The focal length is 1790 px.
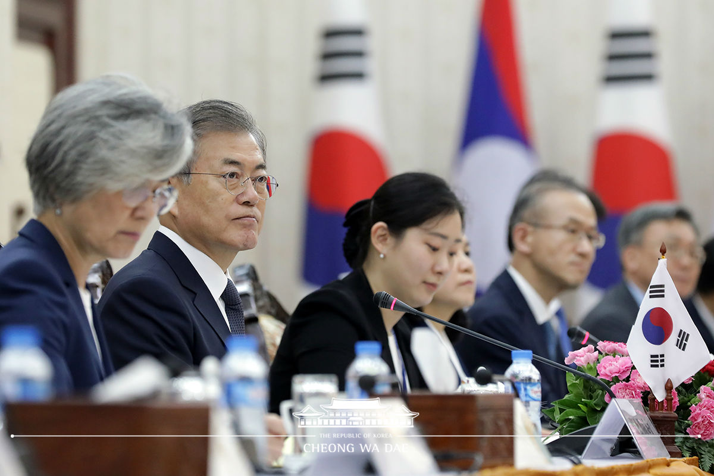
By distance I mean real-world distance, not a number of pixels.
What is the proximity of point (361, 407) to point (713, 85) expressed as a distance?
372 inches

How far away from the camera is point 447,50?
1195 cm

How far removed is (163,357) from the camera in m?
3.74

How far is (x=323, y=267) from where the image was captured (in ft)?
34.8

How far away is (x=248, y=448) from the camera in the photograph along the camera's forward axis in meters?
2.49

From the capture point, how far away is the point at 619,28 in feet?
34.6

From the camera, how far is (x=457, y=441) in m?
2.78

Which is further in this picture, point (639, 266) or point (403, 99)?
point (403, 99)

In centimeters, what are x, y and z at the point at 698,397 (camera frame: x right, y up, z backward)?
(79, -37, -415)

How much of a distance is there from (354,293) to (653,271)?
382cm

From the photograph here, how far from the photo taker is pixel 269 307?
6.51 m

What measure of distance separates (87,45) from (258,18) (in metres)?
1.17

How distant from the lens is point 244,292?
19.2 ft

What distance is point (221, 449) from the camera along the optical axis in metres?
2.37

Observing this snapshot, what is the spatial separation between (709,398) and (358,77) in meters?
6.40

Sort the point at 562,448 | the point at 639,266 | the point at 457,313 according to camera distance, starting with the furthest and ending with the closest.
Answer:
the point at 639,266, the point at 457,313, the point at 562,448

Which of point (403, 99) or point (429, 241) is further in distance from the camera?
point (403, 99)

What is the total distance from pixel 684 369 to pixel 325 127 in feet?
21.1

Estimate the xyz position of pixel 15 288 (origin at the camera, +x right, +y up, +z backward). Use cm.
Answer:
(-55, -8, -287)

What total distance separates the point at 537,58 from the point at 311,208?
2.24 meters

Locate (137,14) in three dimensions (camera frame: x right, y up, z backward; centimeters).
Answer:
(-142, 144, -1155)

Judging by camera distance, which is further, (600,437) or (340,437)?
(600,437)

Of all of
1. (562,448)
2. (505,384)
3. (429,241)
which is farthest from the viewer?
(429,241)
